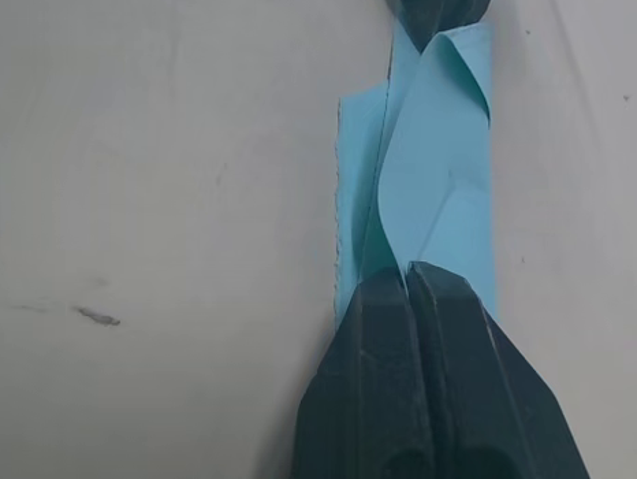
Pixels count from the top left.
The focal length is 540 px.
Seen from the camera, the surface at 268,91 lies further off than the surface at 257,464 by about 3.3 cm.
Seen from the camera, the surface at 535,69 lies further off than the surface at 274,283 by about 10.5 cm.
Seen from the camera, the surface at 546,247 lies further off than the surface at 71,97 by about 6.1 cm.
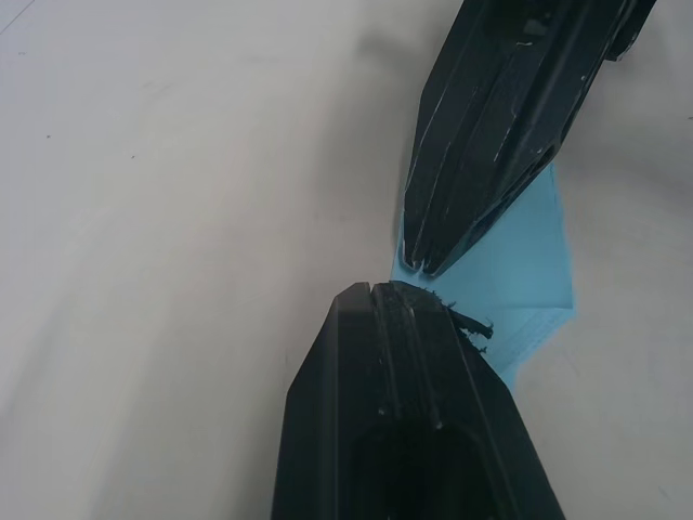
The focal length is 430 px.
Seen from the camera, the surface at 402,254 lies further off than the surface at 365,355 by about 4.5 cm.
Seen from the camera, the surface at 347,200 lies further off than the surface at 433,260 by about 2.8 cm.
